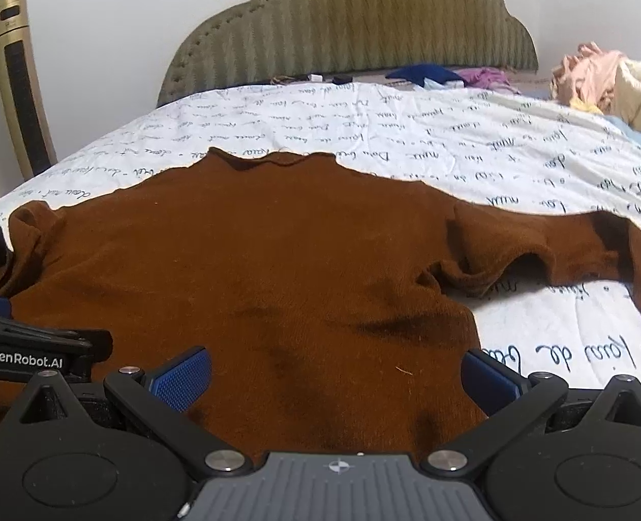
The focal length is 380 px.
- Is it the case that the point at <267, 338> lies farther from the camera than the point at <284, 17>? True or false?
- False.
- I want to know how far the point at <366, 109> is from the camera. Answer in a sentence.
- The point at <366, 109> appears at a camera distance of 66.8 centimeters.
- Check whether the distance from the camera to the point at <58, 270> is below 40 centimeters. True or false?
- True.
